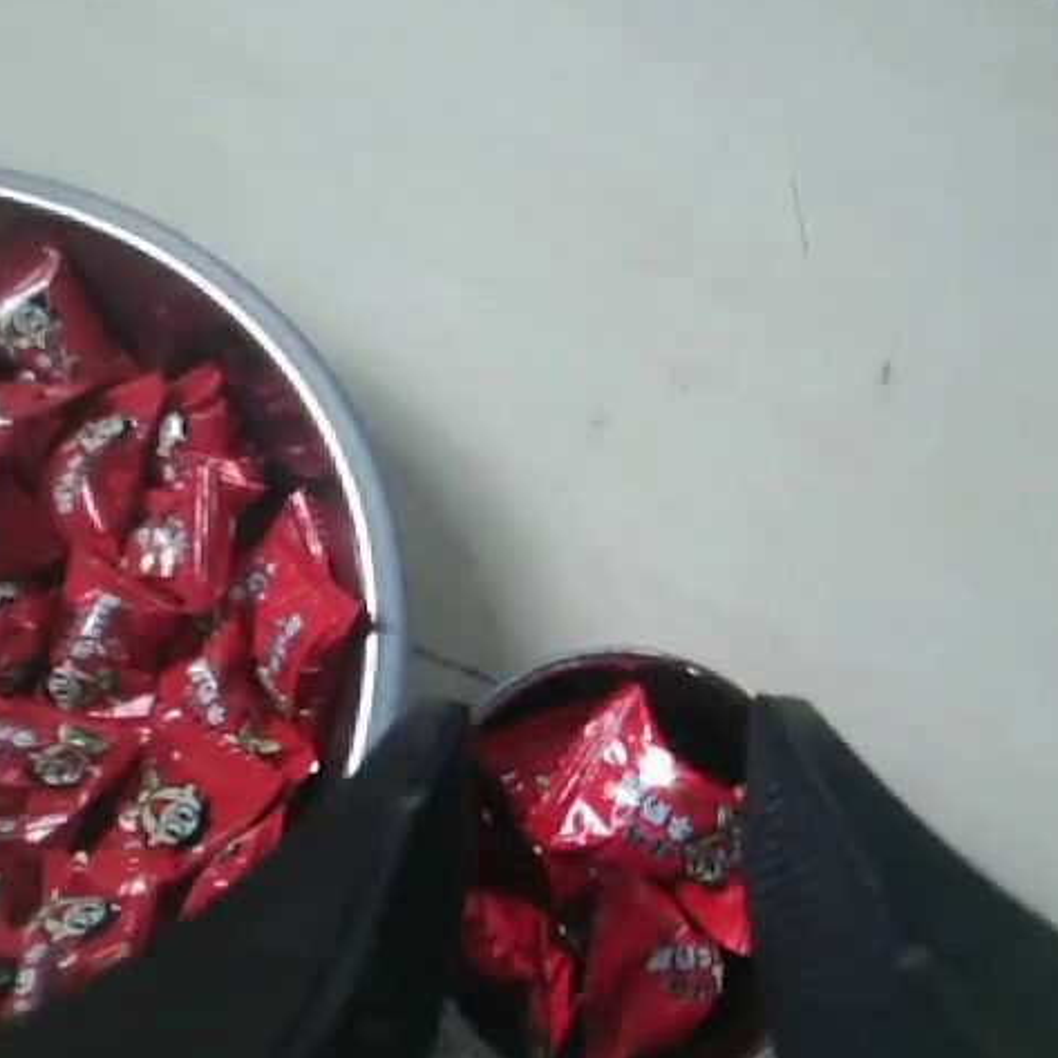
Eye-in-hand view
Looking at the image, the red candy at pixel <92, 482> is positioned relative to the steel bowl at pixel <177, 305> in this vertical direction: down.
Answer: to be horizontally centred in the photo, the steel bowl at pixel <177, 305> moves right.
